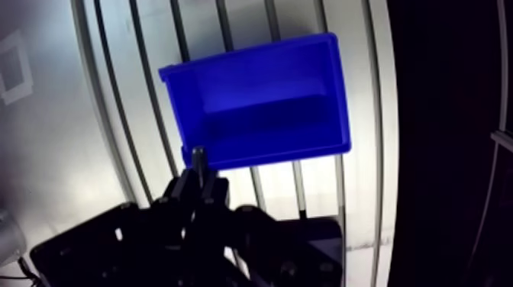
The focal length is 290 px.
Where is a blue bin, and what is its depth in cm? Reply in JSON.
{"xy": [257, 95], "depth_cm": 30.7}
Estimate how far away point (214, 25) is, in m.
0.286
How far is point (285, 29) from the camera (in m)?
0.281
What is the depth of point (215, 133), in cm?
32.0
